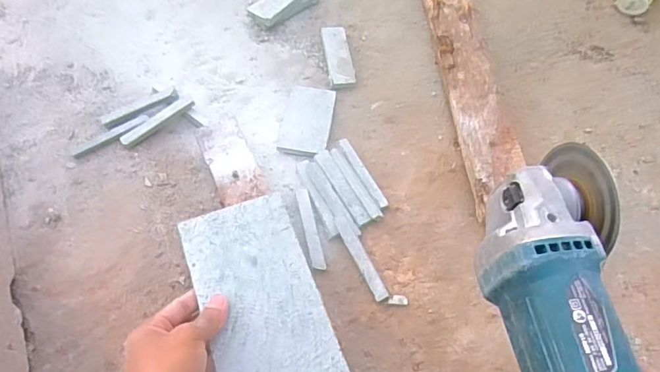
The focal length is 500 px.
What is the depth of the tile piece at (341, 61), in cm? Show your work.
Edge pixels: (333, 26), (343, 86)
Real span: about 8.3 cm
Apparent span = sqrt((343 - 333)^2 + (86 - 26)^2) = 61 px
Depth = focal length * real span / apparent span = 500 * 8.3 / 61 = 68.0 cm
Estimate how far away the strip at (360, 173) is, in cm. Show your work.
Edge pixels: (340, 140), (385, 207)
Real span: about 9.5 cm
Apparent span = sqrt((385 - 340)^2 + (207 - 140)^2) = 81 px
Depth = focal length * real span / apparent span = 500 * 9.5 / 81 = 58.6 cm
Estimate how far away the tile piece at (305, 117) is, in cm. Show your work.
Edge pixels: (310, 87), (298, 155)
Real span: about 8.7 cm
Apparent span = sqrt((310 - 298)^2 + (155 - 87)^2) = 69 px
Depth = focal length * real span / apparent span = 500 * 8.7 / 69 = 63.0 cm
